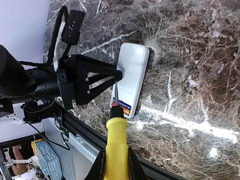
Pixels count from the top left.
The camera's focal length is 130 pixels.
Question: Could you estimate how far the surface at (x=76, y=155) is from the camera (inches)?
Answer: 16.8

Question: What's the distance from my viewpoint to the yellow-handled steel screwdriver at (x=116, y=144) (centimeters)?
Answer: 8.7

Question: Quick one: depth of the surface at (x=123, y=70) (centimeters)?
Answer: 22.4

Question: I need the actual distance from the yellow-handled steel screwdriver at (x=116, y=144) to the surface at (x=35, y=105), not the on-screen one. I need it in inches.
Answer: 18.2

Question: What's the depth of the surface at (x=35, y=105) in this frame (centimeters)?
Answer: 42.8

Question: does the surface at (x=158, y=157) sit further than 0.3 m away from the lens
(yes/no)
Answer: No

